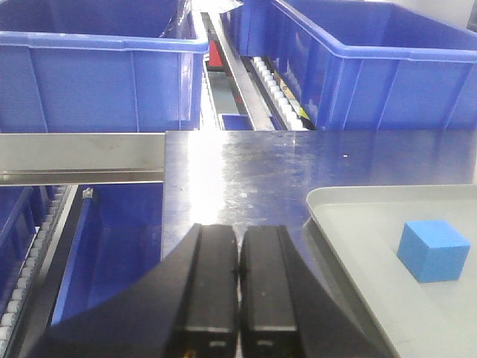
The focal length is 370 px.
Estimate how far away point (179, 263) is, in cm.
8.9
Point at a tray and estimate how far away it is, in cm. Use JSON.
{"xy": [425, 320], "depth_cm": 26.8}
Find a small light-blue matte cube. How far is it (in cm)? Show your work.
Location: (433, 250)
Edge pixels: (433, 221), (433, 281)
Size in pixels = 281 - 221 = 60 px
Actual size ~ 4.8 cm
Depth = focal length * actual size / size in pixels = 370 * 4.8 / 60 = 29.6 cm
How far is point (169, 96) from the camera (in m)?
0.569
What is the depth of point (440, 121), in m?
0.659
